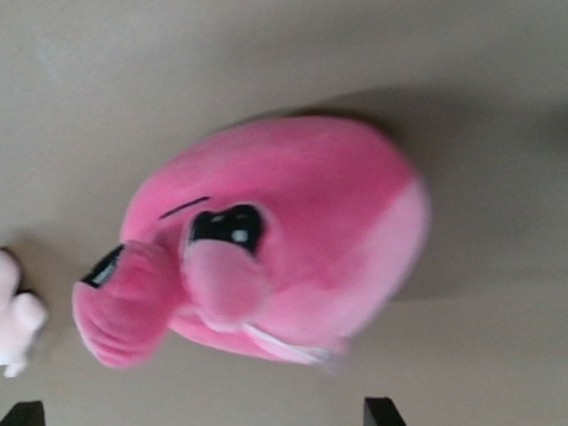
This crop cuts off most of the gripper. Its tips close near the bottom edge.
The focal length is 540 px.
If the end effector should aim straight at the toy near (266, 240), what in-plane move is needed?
0.022m right, then 0.040m up.
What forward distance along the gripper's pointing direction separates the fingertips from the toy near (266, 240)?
0.071m.
